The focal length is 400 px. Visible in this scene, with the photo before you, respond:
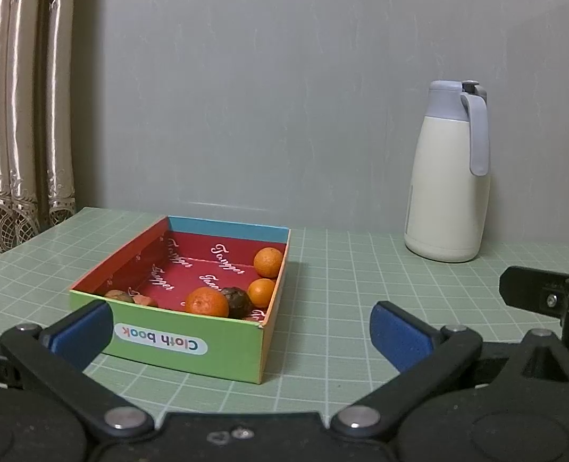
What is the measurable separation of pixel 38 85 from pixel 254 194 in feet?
1.55

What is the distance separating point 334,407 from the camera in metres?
0.28

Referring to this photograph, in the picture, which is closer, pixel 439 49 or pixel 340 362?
pixel 340 362

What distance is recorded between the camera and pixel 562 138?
623 millimetres

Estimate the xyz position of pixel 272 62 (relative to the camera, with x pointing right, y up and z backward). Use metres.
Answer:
(-0.018, 0.297, -0.658)

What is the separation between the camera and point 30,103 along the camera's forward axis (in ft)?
1.97

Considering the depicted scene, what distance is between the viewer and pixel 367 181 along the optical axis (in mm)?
696

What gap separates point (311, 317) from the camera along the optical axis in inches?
15.94

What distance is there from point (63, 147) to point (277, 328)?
56.8cm

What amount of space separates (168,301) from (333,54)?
0.50 m

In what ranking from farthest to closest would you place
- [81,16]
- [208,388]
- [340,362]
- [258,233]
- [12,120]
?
[81,16] → [12,120] → [258,233] → [340,362] → [208,388]

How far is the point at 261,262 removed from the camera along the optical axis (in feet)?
1.55

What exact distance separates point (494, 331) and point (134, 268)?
0.40 meters

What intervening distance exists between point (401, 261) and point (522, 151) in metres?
0.35

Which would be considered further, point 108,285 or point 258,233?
point 258,233

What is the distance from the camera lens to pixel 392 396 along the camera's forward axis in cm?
7.0

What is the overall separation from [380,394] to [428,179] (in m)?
0.52

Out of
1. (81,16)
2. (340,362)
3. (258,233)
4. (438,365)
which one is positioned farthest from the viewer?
(81,16)

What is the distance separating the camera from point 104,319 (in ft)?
0.40

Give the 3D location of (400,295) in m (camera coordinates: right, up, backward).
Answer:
(0.141, -0.078, -0.462)

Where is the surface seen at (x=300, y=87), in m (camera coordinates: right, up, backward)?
(0.031, 0.250, -0.665)

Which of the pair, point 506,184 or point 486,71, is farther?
point 506,184

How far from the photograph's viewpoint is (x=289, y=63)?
2.150 ft
